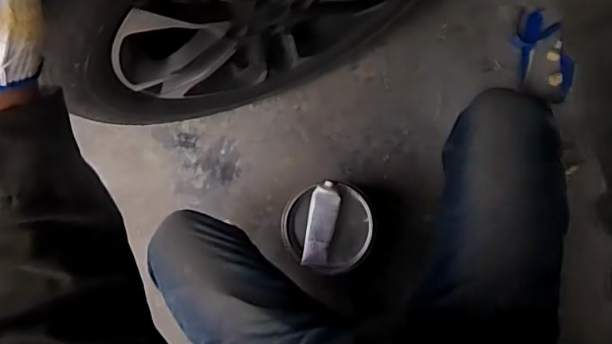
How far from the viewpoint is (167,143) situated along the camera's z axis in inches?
39.48

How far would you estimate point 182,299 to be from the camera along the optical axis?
2.376ft

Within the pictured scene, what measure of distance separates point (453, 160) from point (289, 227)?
278 millimetres

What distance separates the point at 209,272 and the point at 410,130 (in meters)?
0.476

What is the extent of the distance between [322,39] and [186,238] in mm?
399

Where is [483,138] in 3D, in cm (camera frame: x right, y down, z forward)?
(24.2, -4.5, 69.3)

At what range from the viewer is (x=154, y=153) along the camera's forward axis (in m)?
1.012

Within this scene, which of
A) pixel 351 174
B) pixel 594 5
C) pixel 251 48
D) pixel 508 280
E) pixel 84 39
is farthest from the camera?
pixel 351 174

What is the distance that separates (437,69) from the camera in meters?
0.954

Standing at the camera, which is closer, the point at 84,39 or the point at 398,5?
the point at 84,39

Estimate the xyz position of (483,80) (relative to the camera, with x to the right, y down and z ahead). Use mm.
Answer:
(323, -168, 923)

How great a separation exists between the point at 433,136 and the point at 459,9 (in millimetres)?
256

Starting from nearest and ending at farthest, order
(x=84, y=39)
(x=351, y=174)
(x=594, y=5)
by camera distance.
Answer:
(x=594, y=5) < (x=84, y=39) < (x=351, y=174)

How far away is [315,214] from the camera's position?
79.7 centimetres

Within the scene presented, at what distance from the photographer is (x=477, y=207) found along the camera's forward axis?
0.660 metres

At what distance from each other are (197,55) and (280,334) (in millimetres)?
390

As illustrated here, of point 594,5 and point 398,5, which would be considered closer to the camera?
point 594,5

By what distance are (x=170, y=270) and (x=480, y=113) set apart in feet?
1.640

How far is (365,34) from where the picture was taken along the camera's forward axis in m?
0.890

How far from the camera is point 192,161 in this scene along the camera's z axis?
3.267ft

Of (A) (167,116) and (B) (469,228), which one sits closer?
(B) (469,228)

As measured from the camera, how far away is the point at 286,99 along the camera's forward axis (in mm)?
994

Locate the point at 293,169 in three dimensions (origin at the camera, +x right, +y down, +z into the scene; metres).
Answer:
(-0.024, -0.005, 0.980)
